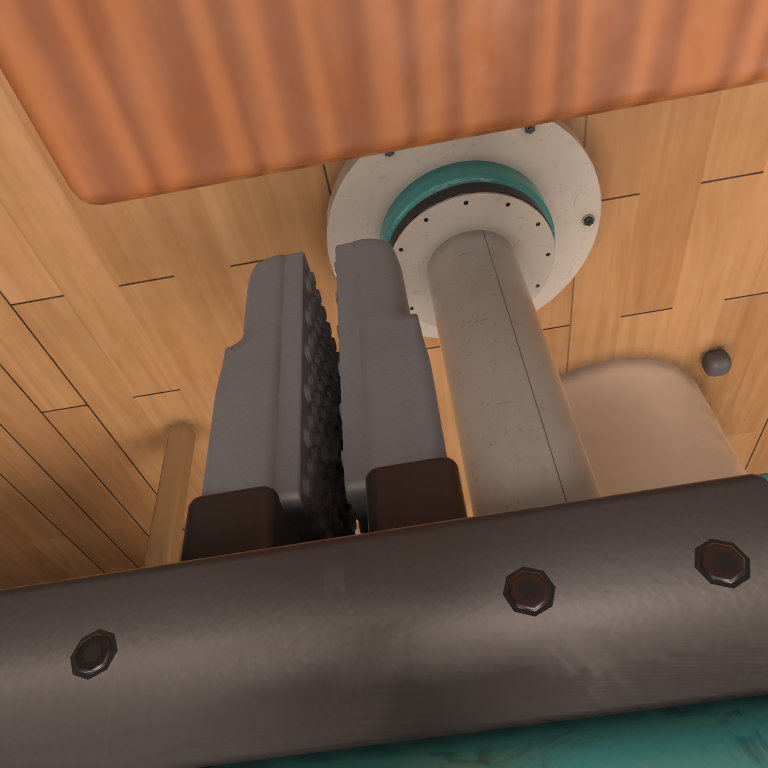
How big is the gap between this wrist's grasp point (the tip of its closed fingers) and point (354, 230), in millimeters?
1161

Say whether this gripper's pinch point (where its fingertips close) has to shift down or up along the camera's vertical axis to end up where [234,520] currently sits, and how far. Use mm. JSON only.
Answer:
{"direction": "down", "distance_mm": 29}

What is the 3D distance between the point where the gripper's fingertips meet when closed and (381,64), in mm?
240

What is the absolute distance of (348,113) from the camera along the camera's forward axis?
338 mm

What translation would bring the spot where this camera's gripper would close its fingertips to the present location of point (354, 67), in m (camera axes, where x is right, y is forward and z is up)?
(-0.006, 0.191, 0.144)

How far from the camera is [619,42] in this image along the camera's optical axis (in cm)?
32.2

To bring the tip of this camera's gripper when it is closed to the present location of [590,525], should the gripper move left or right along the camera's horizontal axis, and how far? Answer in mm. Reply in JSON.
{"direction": "right", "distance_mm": 29}

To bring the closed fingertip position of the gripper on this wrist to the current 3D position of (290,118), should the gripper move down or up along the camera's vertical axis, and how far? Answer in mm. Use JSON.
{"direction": "up", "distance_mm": 125}

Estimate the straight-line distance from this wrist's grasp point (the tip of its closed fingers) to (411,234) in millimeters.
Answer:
1061

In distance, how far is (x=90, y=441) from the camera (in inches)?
68.17

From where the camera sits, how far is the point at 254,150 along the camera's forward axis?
34.9cm

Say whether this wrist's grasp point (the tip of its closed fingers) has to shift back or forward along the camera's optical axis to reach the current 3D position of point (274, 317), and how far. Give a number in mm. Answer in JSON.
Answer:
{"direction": "back", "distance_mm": 26}

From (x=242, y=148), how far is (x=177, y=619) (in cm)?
32.4

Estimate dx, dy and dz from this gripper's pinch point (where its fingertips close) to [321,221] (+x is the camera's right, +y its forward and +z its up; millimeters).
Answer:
(-115, 1157, 309)

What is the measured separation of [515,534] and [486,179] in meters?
1.145

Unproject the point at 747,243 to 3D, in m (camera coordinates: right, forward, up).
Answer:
(0.785, 1.409, 0.304)

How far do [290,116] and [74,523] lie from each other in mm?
1992

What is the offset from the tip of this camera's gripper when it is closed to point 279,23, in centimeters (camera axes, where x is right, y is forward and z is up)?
(-4.0, 17.4, 15.6)

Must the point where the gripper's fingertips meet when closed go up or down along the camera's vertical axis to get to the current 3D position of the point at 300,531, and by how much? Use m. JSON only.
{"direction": "down", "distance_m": 0.032}

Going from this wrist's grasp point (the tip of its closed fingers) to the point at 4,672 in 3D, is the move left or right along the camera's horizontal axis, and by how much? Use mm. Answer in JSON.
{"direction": "left", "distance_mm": 30}
